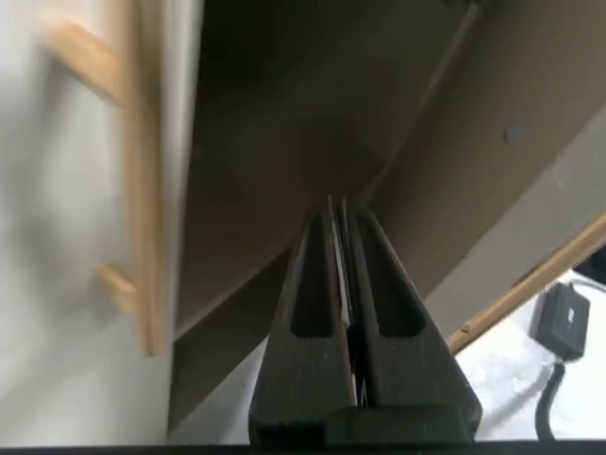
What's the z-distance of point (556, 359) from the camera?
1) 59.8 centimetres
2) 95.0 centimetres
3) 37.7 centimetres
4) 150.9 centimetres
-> 2)
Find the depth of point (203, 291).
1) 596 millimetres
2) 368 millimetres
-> 2)
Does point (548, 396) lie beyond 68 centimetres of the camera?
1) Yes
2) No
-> 1)
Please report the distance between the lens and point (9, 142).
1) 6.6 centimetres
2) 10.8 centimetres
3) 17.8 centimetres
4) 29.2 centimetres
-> 2)
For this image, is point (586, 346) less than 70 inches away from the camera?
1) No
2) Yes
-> 2)
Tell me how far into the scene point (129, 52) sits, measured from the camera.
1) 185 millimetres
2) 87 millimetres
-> 2)
